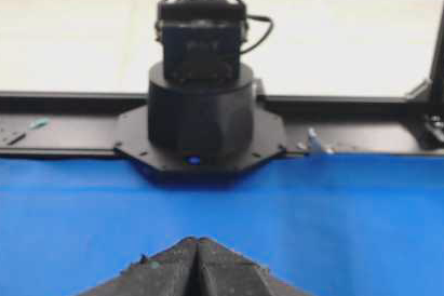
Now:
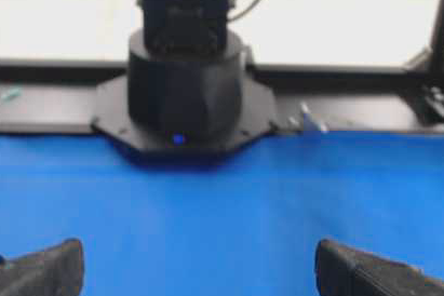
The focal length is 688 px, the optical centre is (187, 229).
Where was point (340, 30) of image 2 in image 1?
[349, 70]
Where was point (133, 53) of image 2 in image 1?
[153, 83]
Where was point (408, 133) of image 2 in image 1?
[408, 155]
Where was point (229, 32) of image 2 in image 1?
[242, 64]
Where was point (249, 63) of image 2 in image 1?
[259, 94]
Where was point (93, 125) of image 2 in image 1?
[116, 149]
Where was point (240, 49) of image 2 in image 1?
[251, 80]
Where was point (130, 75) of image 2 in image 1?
[150, 103]
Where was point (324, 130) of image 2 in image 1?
[330, 152]
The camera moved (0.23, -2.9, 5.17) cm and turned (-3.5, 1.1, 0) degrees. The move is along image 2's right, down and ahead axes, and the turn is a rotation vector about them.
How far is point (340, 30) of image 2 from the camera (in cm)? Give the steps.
Match in image 1: (349, 70)
Lens distortion: small
With the camera's turn undone = (349, 70) rotated by (3.5, -1.1, 0) degrees = (338, 26)
Shift in y = 26 - 30 = -4 px, too small to triangulate
Depth by eye ~ 238.0 cm
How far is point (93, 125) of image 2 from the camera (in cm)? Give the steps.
Match in image 1: (116, 149)
Lens distortion: small
With the camera's turn undone = (116, 149) rotated by (3.5, -1.1, 0) degrees = (102, 106)
Shift in y = 106 - 125 = -19 px
Pixels from centre = 106 - 229 = -123 px
Depth = (focal length * move down - pixels from centre * move ahead) / shift = (688 * (-2.9) - (-123) * 5.17) / (-19) = (-1995.2 - (-635.91)) / (-19) = -1359.29 / (-19) = 71.5 cm
